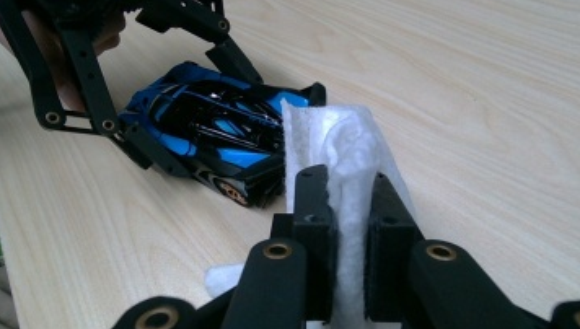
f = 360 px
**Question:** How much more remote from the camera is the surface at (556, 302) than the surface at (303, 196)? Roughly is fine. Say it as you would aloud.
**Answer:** forty-three millimetres

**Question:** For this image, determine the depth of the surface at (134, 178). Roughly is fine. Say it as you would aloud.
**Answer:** two hundred nineteen millimetres

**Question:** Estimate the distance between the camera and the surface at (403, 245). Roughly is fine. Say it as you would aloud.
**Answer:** seventy-two millimetres

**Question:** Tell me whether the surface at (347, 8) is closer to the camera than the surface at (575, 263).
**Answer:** no

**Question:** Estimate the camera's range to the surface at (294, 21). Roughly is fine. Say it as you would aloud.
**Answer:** two hundred ninety-five millimetres

